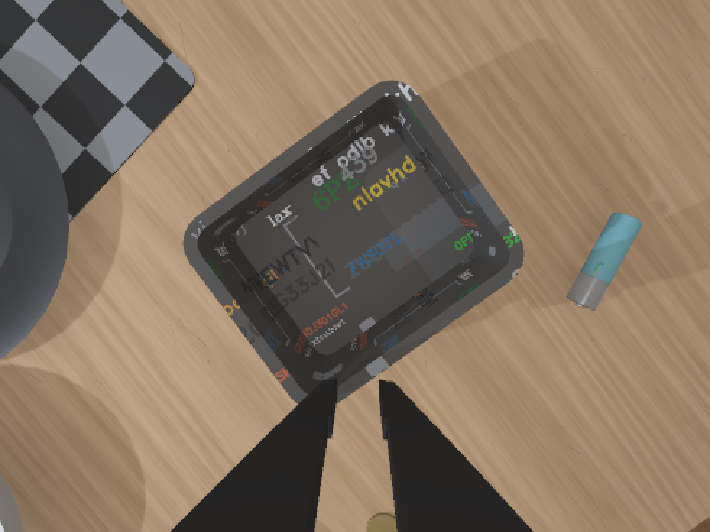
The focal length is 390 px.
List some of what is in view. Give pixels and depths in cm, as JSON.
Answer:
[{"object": "battery", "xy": [605, 260], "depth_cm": 19.4}, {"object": "coin", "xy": [382, 529], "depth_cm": 22.6}, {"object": "bin", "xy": [355, 245], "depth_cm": 20.5}]

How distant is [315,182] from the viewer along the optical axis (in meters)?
0.201

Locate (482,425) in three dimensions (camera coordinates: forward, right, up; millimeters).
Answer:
(220, 70, -86)

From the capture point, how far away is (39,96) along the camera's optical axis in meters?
0.198

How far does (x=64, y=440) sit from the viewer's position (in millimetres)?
224

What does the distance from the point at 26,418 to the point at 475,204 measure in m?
0.262

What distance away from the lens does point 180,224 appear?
20.8 centimetres

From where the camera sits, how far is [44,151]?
18.8 centimetres

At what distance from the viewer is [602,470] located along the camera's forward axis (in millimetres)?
223

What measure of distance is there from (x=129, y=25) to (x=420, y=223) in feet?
0.599

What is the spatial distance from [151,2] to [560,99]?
0.718 feet

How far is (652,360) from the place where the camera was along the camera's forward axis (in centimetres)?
21.5

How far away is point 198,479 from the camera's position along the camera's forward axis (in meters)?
0.226

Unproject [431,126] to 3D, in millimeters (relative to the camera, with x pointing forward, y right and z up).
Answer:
(150, 31, 56)
